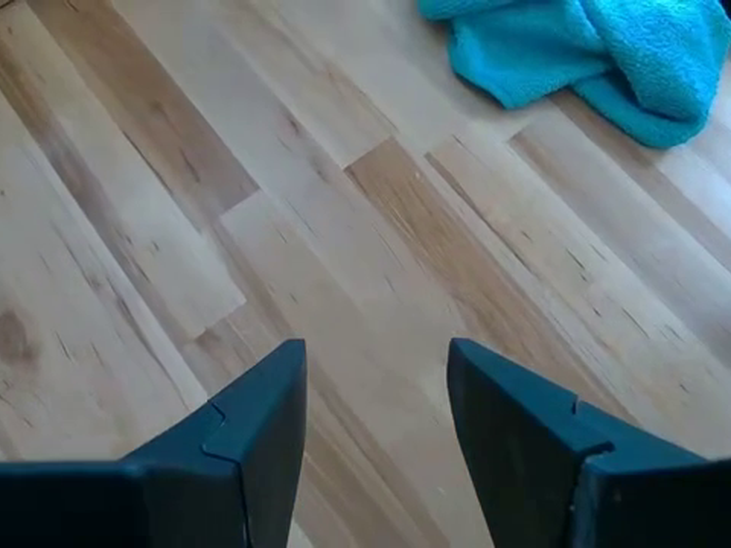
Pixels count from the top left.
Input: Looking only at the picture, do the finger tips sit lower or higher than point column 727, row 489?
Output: Higher
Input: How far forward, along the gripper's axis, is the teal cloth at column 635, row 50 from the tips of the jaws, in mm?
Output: 214 mm
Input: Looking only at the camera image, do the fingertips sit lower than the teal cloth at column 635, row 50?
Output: Yes
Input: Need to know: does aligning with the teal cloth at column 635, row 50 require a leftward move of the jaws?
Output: No
